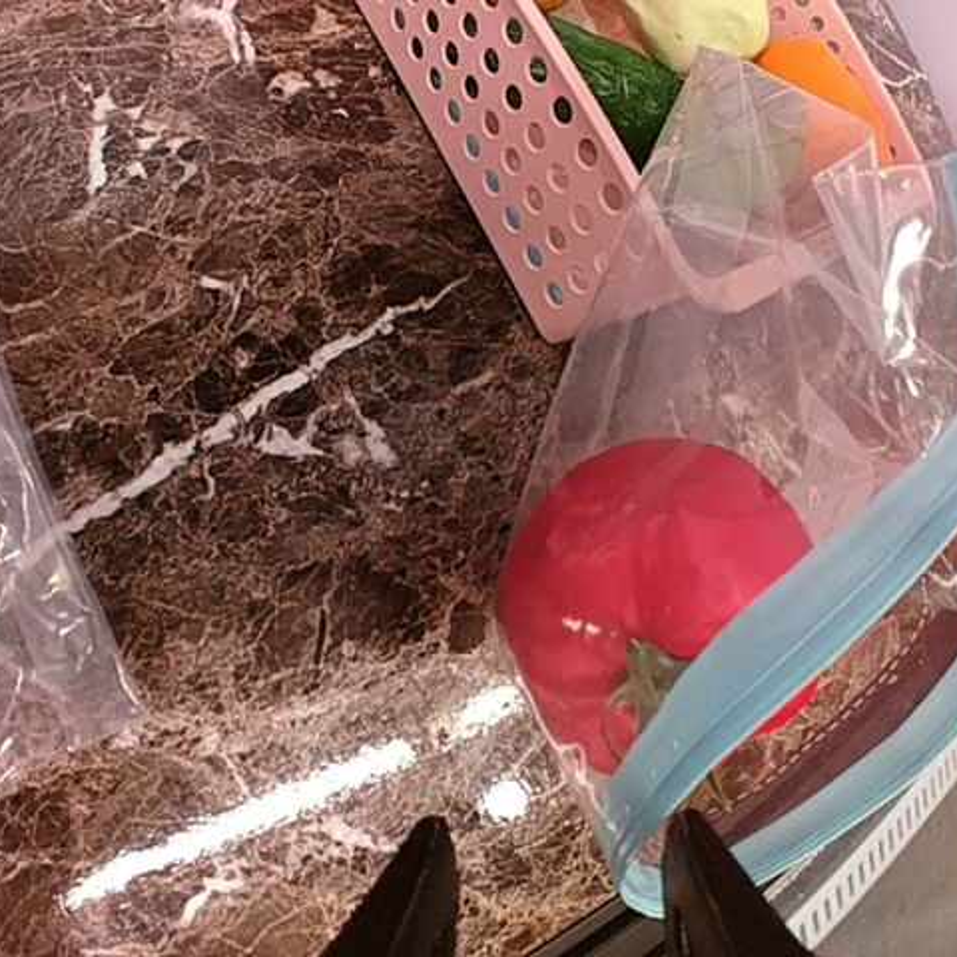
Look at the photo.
| sideways offset of the red tomato at pixel (662, 537) from fingertips (millimeters; use signs: + is right) | +20 |
| Up/down to aim the jaws at the red tomato at pixel (662, 537) (camera frame) | up |
| TCP approach offset of the red tomato at pixel (662, 537) (millimeters) | 50 |
